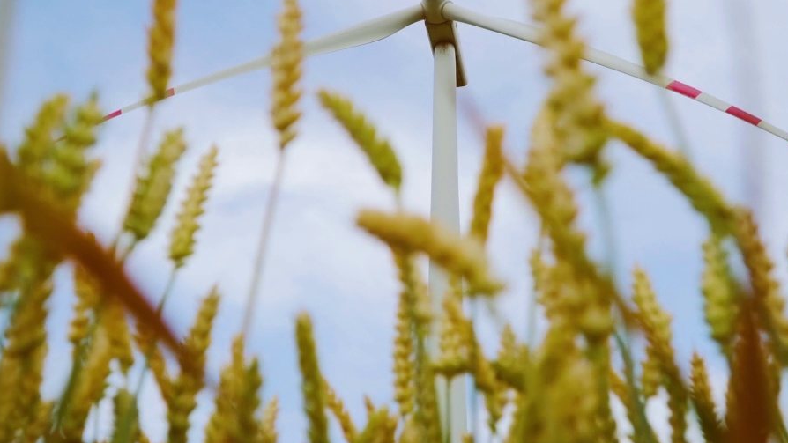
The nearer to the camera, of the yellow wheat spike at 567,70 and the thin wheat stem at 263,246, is the yellow wheat spike.
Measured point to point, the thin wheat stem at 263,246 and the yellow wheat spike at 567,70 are 16.9 centimetres apart.
